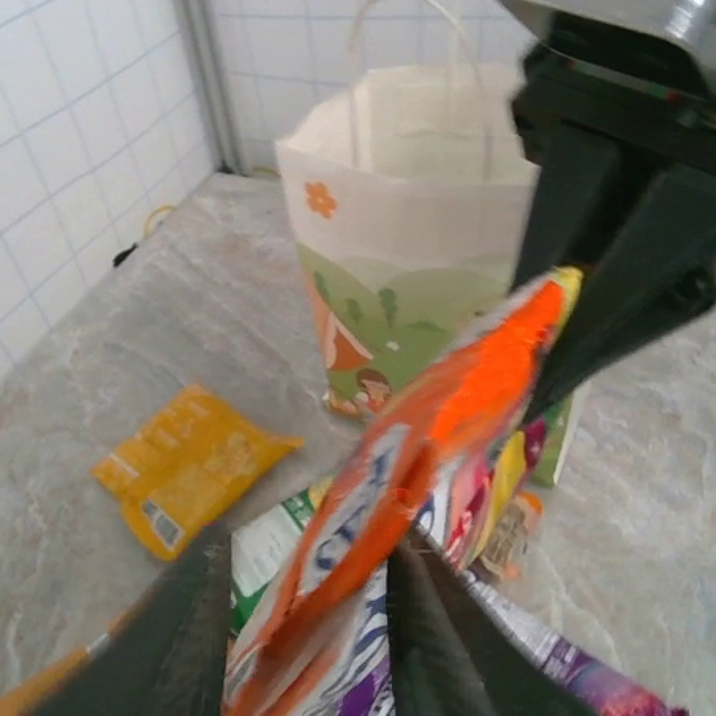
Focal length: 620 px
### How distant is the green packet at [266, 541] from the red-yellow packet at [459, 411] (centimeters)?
38.4 centimeters

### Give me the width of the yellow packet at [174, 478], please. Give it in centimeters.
12.6 centimeters

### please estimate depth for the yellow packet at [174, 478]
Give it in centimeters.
50.4 centimeters

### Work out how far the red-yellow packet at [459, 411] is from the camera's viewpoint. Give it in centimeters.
10.1 centimeters

